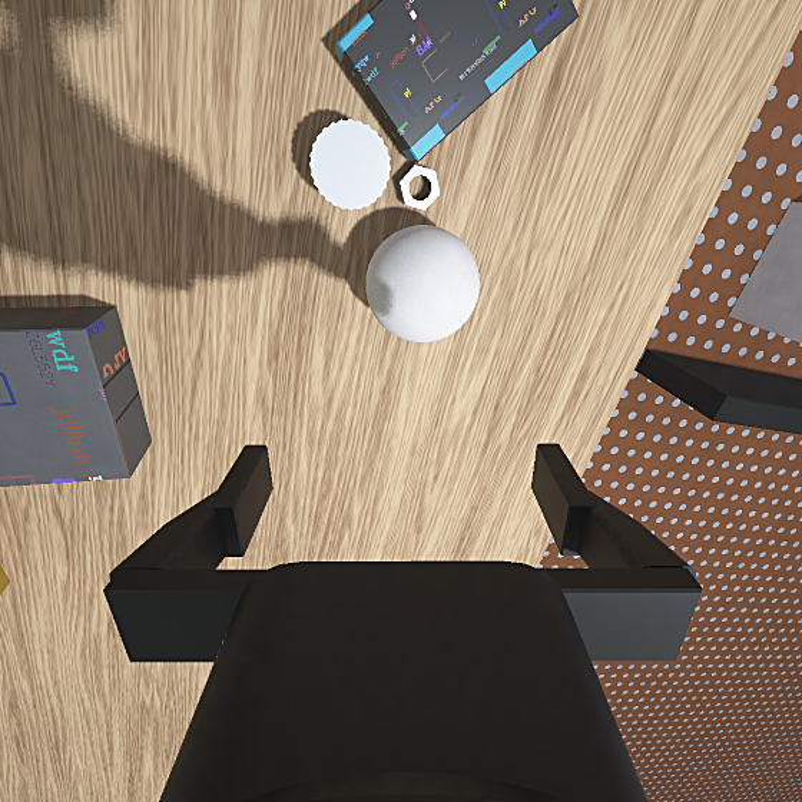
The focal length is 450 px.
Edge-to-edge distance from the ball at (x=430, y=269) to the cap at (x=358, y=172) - 18 mm
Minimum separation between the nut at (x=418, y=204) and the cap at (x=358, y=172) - 8 mm
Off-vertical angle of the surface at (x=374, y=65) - 90 deg
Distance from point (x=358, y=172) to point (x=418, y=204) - 41 mm
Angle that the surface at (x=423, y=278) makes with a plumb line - 68 deg
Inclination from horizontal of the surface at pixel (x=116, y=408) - 89 deg
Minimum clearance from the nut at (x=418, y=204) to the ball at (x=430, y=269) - 11 mm
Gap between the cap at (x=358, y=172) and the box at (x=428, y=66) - 8 mm
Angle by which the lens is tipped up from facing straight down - 29 deg
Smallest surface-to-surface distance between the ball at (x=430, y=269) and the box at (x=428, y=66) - 28 mm
